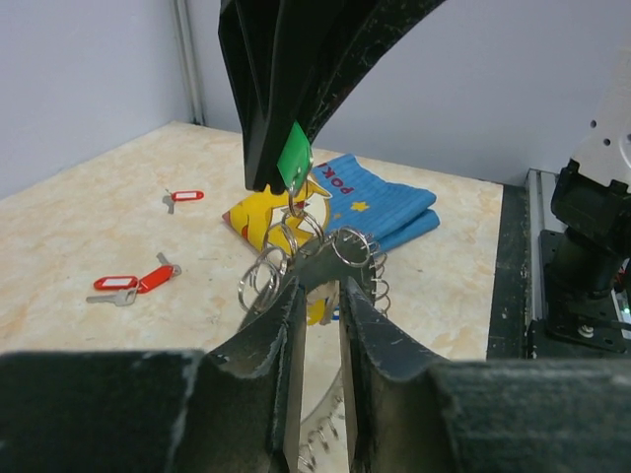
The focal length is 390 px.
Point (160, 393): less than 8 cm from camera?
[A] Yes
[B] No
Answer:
A
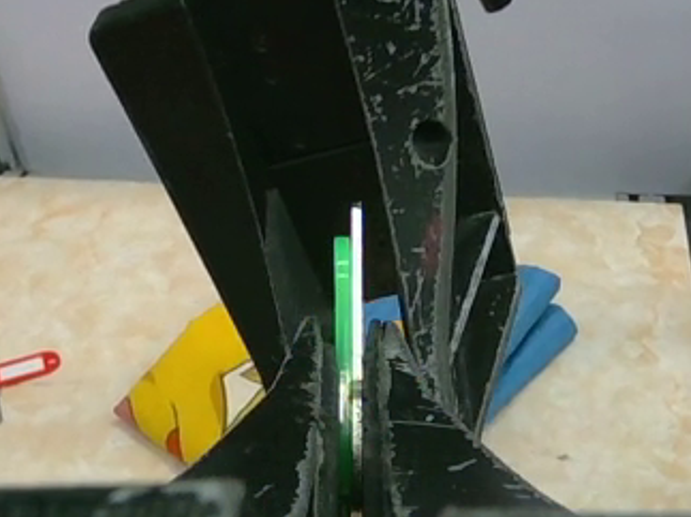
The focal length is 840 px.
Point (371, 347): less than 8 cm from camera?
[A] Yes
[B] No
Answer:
B
